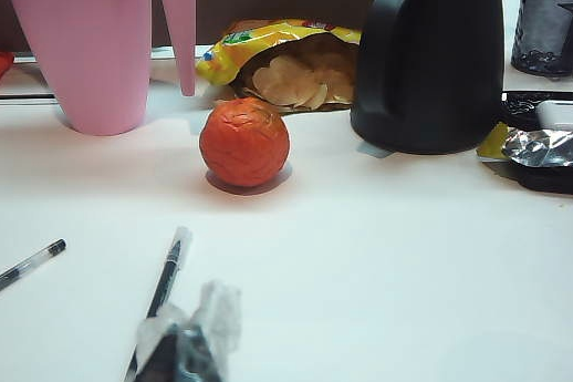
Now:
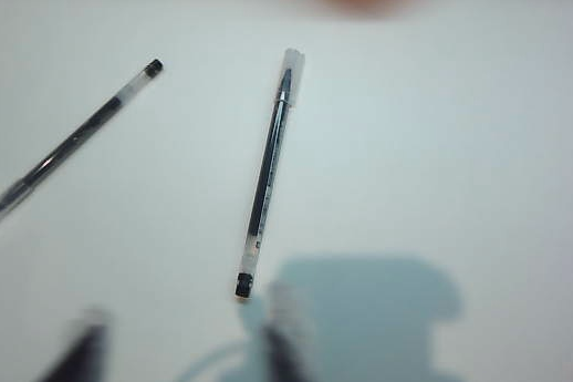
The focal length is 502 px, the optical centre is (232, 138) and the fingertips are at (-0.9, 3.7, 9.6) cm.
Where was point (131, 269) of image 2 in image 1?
out of view
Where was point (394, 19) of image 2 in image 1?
[261, 212]
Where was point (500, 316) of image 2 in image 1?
out of view
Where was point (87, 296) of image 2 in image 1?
out of view
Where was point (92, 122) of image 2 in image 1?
out of view
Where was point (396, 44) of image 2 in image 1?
[264, 226]
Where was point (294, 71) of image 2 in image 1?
[183, 242]
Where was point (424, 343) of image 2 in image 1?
out of view
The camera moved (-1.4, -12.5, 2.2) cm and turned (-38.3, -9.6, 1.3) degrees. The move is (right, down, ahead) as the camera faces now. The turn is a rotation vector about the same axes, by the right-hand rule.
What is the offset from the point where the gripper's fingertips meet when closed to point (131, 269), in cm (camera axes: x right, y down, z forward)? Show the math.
Same point in image 1: out of view, so can't triangulate
Estimated depth ≈ 28.0 cm
Right of the camera = (x - centre x) × depth / focal length = (131 - 232) × 28.0 / 502 = -5.6 cm
Down from the camera = (y - centre y) × depth / focal length = (269 - 138) × 28.0 / 502 = 7.3 cm
From the fingertips = (right, down, depth) - fingertips = (-5.6, 7.3, 28.0) - (-0.9, 3.7, 9.6) = (-4.7, 3.6, 18.4) cm
Between the fingers? no
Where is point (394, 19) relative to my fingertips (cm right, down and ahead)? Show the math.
Same point in image 1: (261, 212)
Lens distortion: small
With the camera's turn undone = (261, 212) rotated by (38.3, 9.6, -1.3) degrees = (359, -157)
Parallax in y = -157 - 19 = -176 px
Pixels from centre = -157 - 138 = -295 px
Depth = (focal length × move down - pixels from centre × move ahead) / parallax = (502 × (-12.5) - (-295) × 2.2) / (-176) = (-6275 - (-649)) / (-176) = -5626 / (-176) = 32.0 cm
Right of the camera = (x - centre x) × depth / focal length = (394 - 232) × 32.0 / 502 = 10.3 cm
Down from the camera = (y - centre y) × depth / focal length = (19 - 138) × 32.0 / 502 = -7.6 cm
From the fingertips = (right, down, depth) - fingertips = (10.3, -7.6, 32.0) - (-0.9, 3.7, 9.6) = (11.2, -11.3, 22.4) cm
Between the fingers? no
